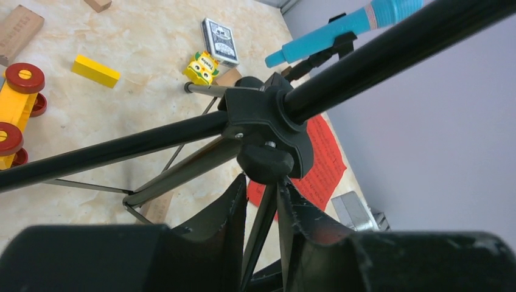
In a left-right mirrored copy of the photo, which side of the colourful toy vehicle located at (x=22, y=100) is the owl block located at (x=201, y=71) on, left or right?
left
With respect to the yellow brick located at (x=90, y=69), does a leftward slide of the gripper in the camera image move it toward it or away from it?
toward it
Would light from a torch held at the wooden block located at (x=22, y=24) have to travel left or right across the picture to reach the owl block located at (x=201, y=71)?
right
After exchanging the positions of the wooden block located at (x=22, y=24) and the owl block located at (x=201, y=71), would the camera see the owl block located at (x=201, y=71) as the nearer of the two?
yes
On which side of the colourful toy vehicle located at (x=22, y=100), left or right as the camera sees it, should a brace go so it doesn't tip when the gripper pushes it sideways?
left
